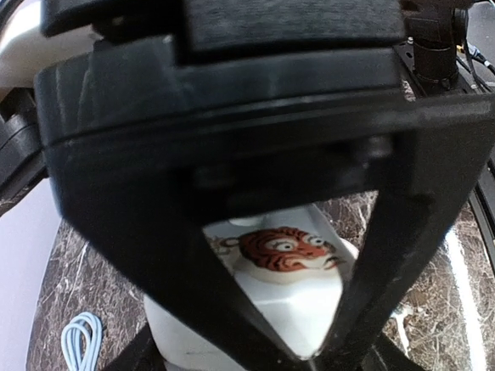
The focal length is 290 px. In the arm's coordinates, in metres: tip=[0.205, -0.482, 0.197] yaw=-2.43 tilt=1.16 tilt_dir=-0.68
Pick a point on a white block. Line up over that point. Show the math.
White block: at (284, 304)
Going straight down, the gripper lands at: (337, 349)
Gap right in the picture ≈ 0.020 m (as if seen from straight overhead; perspective puts the point's pixel left of the landing spot)
Gap up in the picture ≈ -0.004 m
Picture right, in the arm's axes = (cos(yaw), sin(yaw)) = (cos(-2.43), sin(-2.43)) = (-0.757, -0.653)
Picture up, in the arm's axes = (-sin(yaw), cos(yaw)) = (0.653, -0.757)
Move = gap right · picture right + gap up · picture up = 0.020 · (-0.757, -0.653) + (-0.004) · (0.653, -0.757) = (-0.018, -0.010) m
New position = tip + move = (0.205, -0.482) + (-0.018, -0.010) = (0.187, -0.492) m
Distance to move = √((-0.018)² + (-0.010)²) = 0.021 m
Lined up to begin with (within 0.02 m)? 0.021 ≥ 0.02, so no
